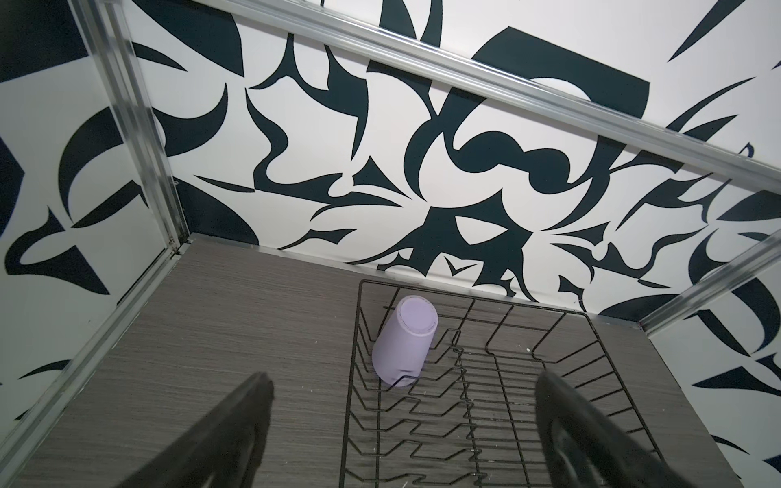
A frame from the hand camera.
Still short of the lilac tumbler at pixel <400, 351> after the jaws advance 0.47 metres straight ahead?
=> no
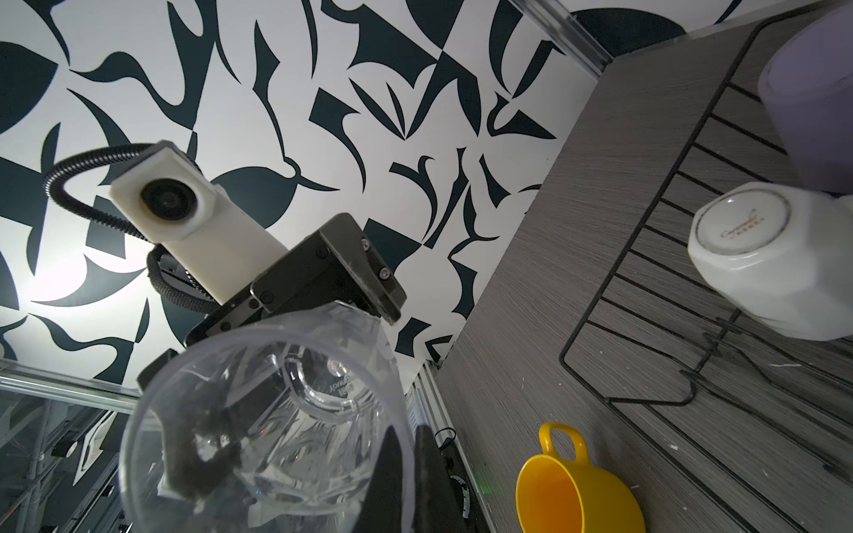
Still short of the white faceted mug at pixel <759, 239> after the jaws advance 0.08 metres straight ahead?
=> yes
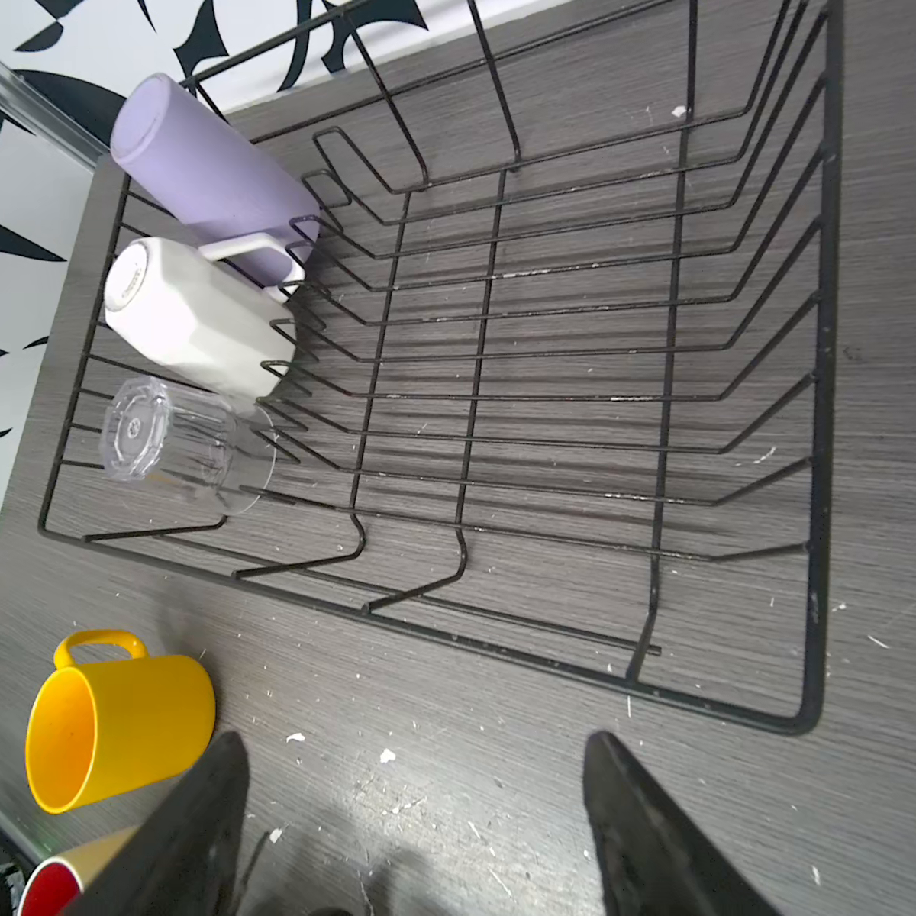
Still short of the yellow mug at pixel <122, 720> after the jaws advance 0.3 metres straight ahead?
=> no
